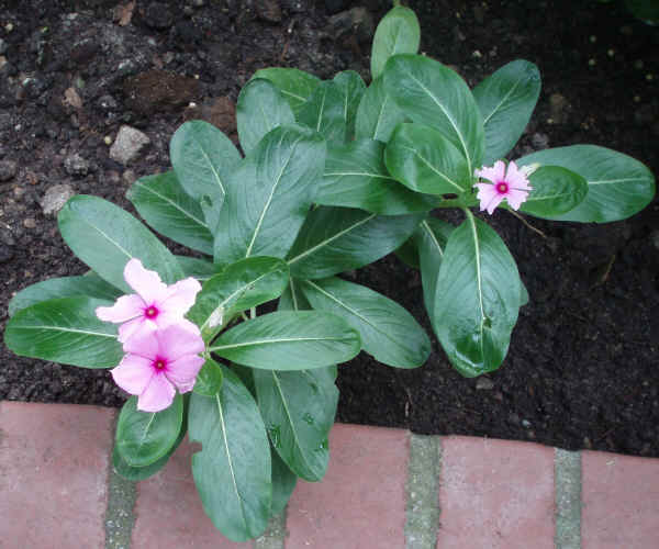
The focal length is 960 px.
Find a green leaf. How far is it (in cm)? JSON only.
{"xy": [232, 459], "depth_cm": 43.0}
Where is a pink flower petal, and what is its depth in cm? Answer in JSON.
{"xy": [122, 309], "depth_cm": 36.7}
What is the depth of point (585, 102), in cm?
59.2
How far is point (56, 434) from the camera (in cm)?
51.0
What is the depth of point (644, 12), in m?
0.568
